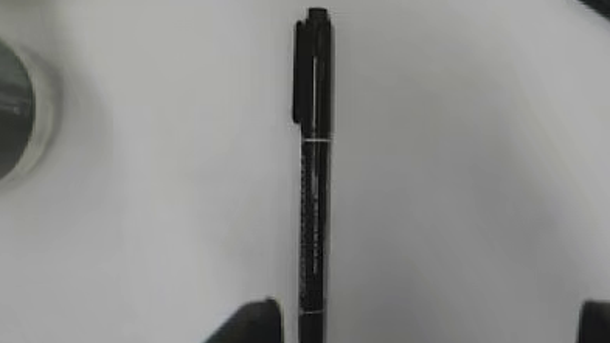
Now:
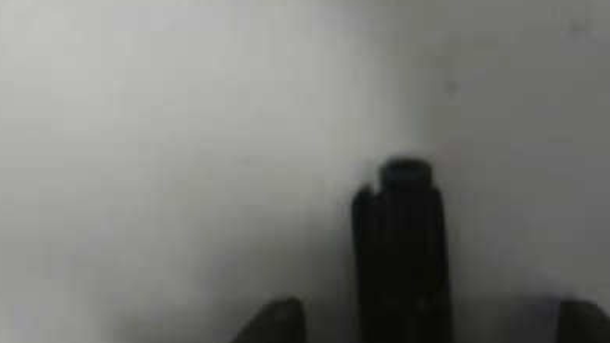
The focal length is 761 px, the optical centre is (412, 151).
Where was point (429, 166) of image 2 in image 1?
[324, 8]
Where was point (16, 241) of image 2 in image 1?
[156, 23]
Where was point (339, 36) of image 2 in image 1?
out of view
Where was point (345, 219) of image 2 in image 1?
[289, 29]
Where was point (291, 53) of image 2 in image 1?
out of view
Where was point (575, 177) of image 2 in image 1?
[381, 23]
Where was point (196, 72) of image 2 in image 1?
out of view
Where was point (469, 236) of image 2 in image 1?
[339, 43]
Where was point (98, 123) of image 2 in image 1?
out of view
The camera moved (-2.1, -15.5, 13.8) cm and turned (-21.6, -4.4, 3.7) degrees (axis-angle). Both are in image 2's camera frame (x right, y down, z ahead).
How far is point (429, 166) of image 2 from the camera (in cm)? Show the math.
Same point in image 1: (324, 8)
Lens distortion: small
Without the rotation = (324, 8) rotated by (21.6, 4.4, -3.7) degrees = (354, -321)
Disparity in y = -321 − 166 = -487 px
Pixels from centre = -321 − 151 = -472 px
Depth = (focal length × move down − pixels from centre × move ahead) / disparity = (761 × (-15.5) − (-472) × 13.8) / (-487) = (-11795.5 − (-6513.6)) / (-487) = -5281.9 / (-487) = 10.8 cm
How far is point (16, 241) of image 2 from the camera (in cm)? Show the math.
Same point in image 1: (156, 23)
Lens distortion: small
Without the rotation = (156, 23) rotated by (21.6, 4.4, -3.7) degrees = (170, -282)
Disparity in y = -282 − 241 = -523 px
Pixels from centre = -282 − 151 = -433 px
Depth = (focal length × move down − pixels from centre × move ahead) / disparity = (761 × (-15.5) − (-433) × 13.8) / (-523) = (-11795.5 − (-5975.4)) / (-523) = -5820.1 / (-523) = 11.1 cm
